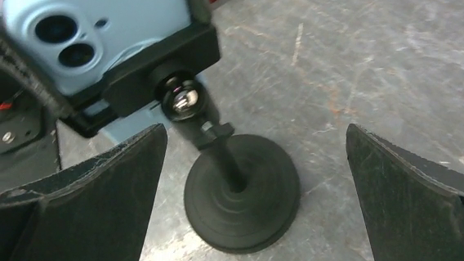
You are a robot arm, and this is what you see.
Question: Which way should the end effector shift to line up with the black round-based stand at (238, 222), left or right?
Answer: left

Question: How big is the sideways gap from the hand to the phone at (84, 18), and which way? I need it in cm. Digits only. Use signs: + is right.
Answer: -7.1

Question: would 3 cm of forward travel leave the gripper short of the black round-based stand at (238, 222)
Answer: No

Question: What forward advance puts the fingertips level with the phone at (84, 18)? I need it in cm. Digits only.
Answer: 2.8

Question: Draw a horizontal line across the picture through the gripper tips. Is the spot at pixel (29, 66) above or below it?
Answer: Above

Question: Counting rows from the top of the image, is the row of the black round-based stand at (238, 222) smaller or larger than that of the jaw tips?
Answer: Larger

